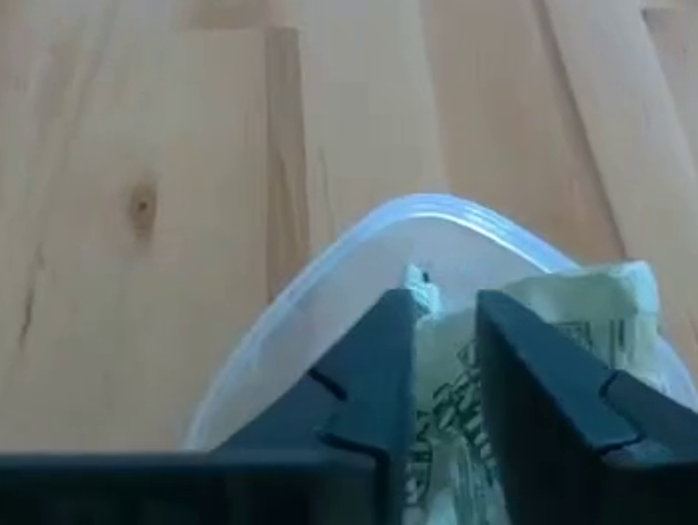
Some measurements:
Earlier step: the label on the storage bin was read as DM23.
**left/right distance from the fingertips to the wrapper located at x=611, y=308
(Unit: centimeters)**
right by 3.1 centimetres

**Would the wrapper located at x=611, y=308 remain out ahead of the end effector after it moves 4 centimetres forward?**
nope

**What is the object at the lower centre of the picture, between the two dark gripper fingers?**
It is a pale, crinkled wrapper or packet with dark printing on it.

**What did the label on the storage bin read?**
It read DM23.

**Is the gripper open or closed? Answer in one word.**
Open

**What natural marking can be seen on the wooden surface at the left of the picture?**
There is a small, dark brown knot in the wood.

